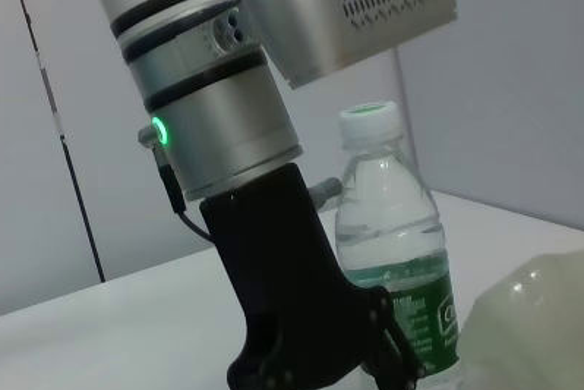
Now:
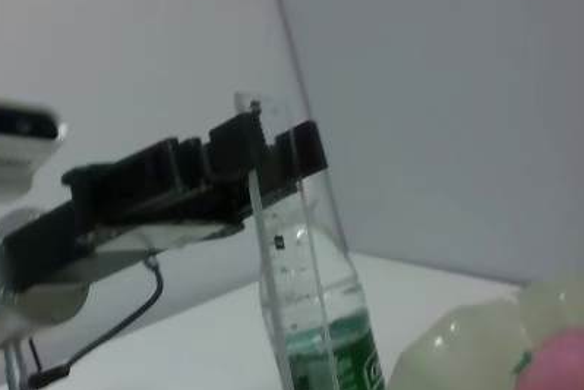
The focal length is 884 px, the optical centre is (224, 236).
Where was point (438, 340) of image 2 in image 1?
[517, 287]
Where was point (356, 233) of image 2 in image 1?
[433, 171]
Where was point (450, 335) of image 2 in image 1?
[530, 282]
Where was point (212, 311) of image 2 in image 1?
hidden
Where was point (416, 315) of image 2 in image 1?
[492, 260]
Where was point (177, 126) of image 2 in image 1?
hidden
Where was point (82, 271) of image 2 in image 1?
moved
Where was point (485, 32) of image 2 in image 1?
out of view
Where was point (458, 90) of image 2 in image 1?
[562, 24]
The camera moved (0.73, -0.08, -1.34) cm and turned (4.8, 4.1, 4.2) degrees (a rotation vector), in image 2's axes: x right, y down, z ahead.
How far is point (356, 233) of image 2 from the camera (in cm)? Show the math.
Same point in image 1: (433, 171)
Lens distortion: small
With the camera's turn undone = (433, 171) rotated by (-4.8, -4.1, -4.2) degrees = (364, 233)
Parallax in x = 364 - 356 = 8 px, too small to triangulate
Depth by eye: about 95.2 cm
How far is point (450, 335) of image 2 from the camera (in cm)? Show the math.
Same point in image 1: (530, 282)
Lens distortion: small
With the camera's turn undone = (530, 282) rotated by (-4.8, -4.1, -4.2) degrees = (468, 335)
Parallax in x = 468 - 450 = 18 px
Pixels from centre = 468 - 224 = 244 px
Depth = (focal length * move right - pixels from centre * move ahead) / parallax = (884 * 0.73 - 244 * (-1.34)) / 18 = (645.32 - (-326.96)) / 18 = 972.28 / 18 = 54.0 cm
